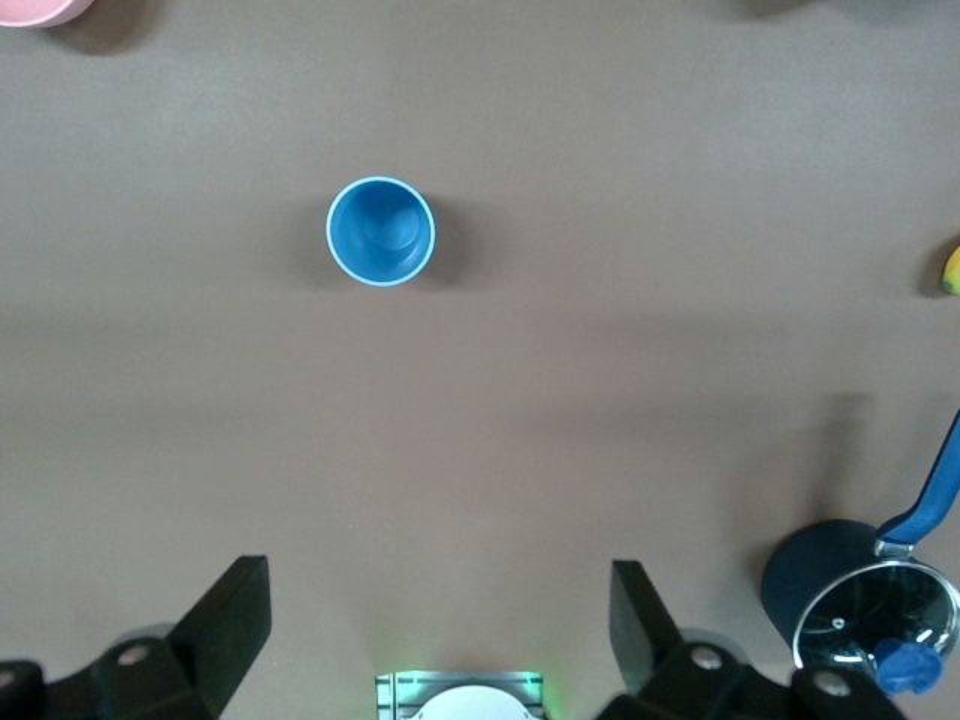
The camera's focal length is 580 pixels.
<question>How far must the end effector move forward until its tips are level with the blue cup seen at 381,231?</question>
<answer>about 37.8 cm</answer>
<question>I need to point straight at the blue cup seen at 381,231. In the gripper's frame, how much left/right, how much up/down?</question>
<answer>left by 7.8 cm; up by 13.5 cm</answer>
